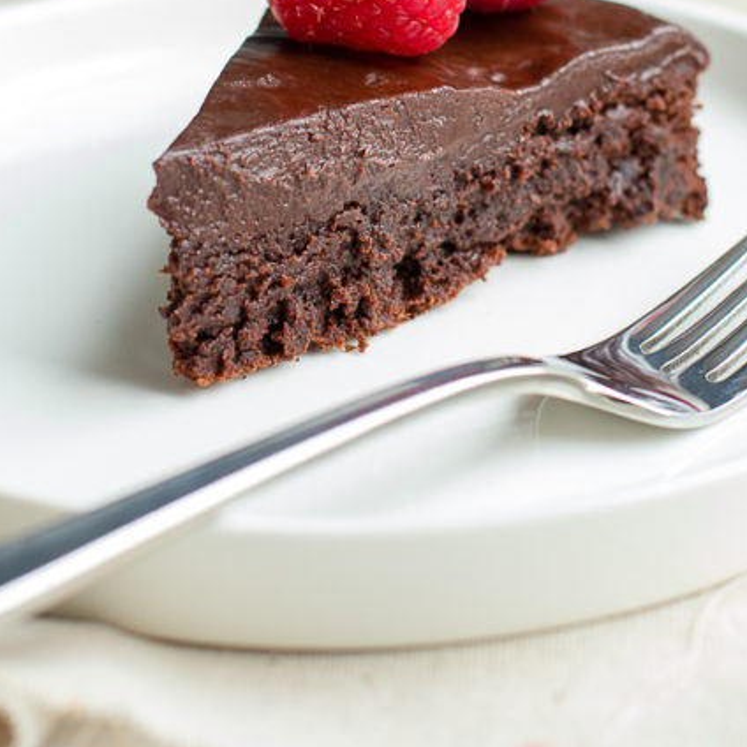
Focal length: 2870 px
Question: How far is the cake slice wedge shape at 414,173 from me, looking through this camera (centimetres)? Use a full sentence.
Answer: The camera sees the cake slice wedge shape at 414,173 at a depth of 38.5 cm.

